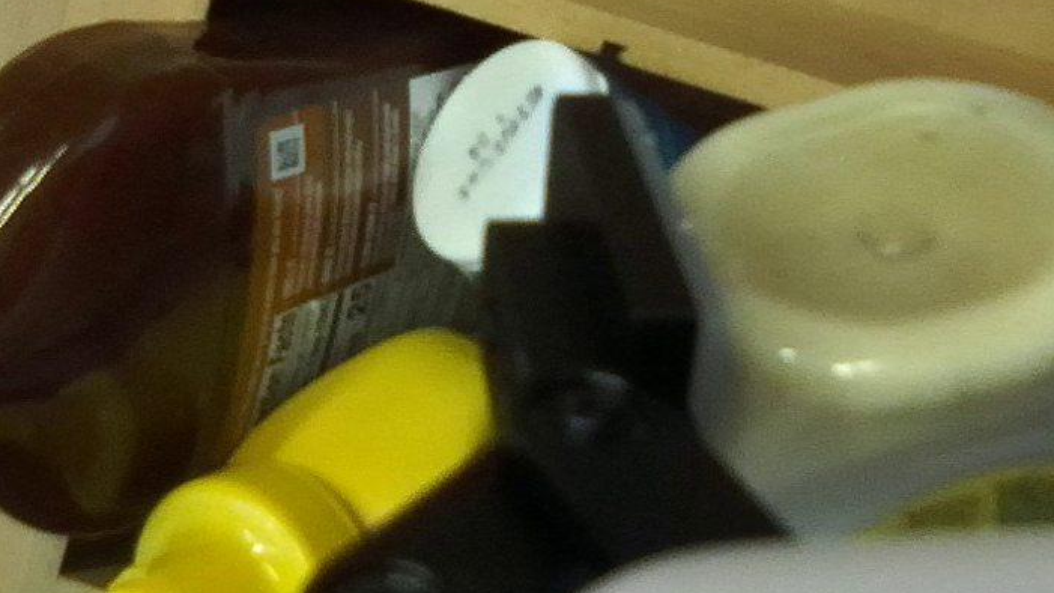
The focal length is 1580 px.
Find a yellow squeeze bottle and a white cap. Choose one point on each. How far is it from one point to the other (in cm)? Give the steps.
Yellow squeeze bottle: at (382, 440), depth ≈ 26.3 cm
White cap: at (507, 158), depth ≈ 26.0 cm
Difference in the image plane ≈ 5.1 cm
Depth difference = 26.3 - 26.0 = 0.3 cm
Distance = √(difference in the image plane² + depth difference²) = √(5.1² + 0.3²) = 5.1 cm
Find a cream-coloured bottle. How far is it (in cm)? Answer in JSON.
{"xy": [938, 256], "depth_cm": 15.8}
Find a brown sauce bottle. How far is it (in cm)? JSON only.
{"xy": [96, 256], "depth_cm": 23.4}
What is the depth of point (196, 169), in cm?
24.4
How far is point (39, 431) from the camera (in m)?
0.240
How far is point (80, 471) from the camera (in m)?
0.252
